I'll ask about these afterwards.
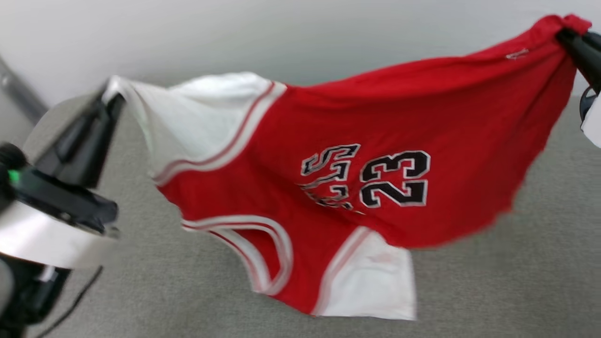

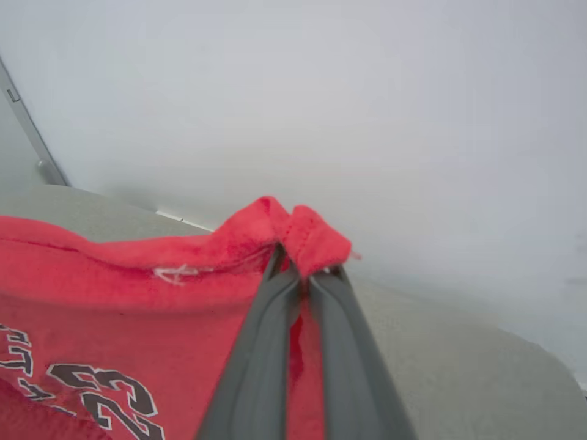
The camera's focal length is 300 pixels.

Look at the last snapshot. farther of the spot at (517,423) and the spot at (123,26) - the spot at (123,26)
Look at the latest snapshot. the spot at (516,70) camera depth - 369 millimetres
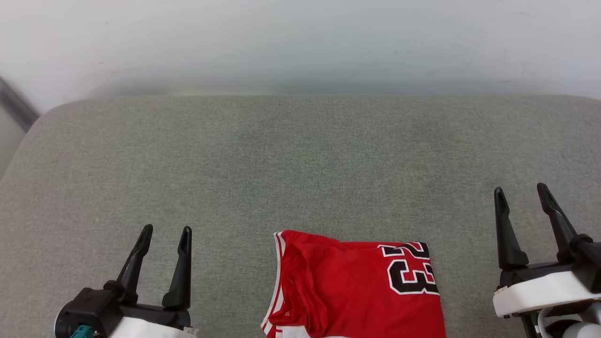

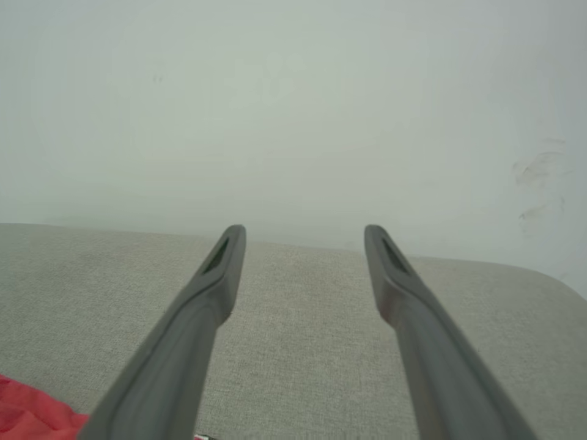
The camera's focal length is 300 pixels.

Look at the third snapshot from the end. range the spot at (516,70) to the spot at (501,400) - 428 millimetres
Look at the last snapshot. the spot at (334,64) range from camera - 524 millimetres
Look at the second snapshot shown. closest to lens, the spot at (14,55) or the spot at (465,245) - the spot at (465,245)
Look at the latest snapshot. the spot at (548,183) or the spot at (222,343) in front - the spot at (222,343)
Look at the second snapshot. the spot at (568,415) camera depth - 360 millimetres
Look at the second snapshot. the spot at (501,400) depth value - 364 millimetres
